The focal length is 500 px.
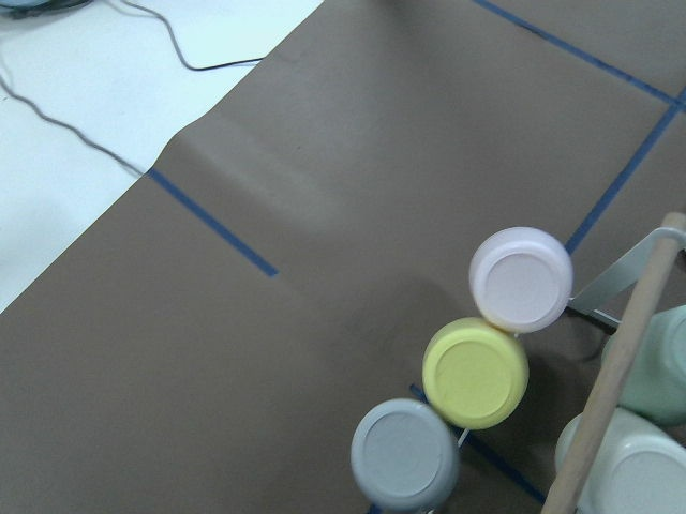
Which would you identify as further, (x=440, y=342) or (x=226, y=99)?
(x=226, y=99)

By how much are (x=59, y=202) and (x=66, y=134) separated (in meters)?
0.110

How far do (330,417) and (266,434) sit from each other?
59 mm

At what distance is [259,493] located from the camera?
0.426 meters

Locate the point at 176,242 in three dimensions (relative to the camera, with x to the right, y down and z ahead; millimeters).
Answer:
(-173, -18, 516)

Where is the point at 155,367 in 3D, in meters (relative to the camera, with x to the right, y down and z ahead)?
(-0.178, 0.102, 0.472)

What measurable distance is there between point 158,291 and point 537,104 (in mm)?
442

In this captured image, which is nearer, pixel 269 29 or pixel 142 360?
pixel 142 360

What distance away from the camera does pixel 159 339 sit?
1.579 ft

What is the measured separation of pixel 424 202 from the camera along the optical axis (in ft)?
1.663

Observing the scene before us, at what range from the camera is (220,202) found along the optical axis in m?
0.527

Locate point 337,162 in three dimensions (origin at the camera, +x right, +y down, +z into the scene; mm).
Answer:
(-7, -104, 532)

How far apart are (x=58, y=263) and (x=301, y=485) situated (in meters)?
0.336

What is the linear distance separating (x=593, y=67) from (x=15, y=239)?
2.423ft

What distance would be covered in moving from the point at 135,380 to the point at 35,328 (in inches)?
4.86

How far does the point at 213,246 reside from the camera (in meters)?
0.510

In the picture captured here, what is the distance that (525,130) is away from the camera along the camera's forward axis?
0.525 m

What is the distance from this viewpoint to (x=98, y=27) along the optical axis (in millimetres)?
775

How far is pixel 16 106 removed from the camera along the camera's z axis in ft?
2.417

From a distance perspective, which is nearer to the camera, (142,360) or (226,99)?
(142,360)

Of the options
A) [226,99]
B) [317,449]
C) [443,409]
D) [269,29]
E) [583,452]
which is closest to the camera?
[583,452]

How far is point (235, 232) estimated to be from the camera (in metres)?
0.513

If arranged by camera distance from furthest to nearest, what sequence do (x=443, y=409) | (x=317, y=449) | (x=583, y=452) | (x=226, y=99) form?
(x=226, y=99)
(x=317, y=449)
(x=443, y=409)
(x=583, y=452)
